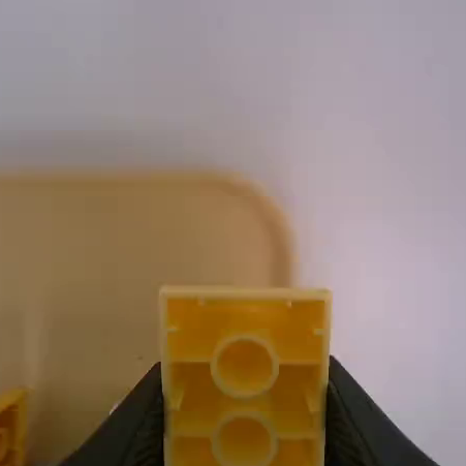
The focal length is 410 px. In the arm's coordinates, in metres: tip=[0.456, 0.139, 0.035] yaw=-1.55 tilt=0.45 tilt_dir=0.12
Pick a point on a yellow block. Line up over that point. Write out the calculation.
Yellow block: at (244, 373)
Spot straight below the gripper: (244, 379)
Offset right in the image ≈ 0.000 m
Offset up in the image ≈ 0.006 m
Image right, in the arm's axes = (cos(yaw), sin(yaw)) = (cos(-1.55), sin(-1.55)) = (0.021, -1.000)
Image up, in the arm's axes = (-sin(yaw), cos(yaw)) = (1.000, 0.021)
Move = offset right × image right + offset up × image up = 0.000 × (0.021, -1.000) + 0.006 × (1.000, 0.021) = (0.006, 0.000) m
Target = tip + move = (0.456, 0.139) + (0.006, 0.000) = (0.462, 0.139) m
Distance to move = √(0.006² + 0.000²) = 0.006 m
Lined up to begin with (within 0.02 m)? 0.006 < 0.02, so yes
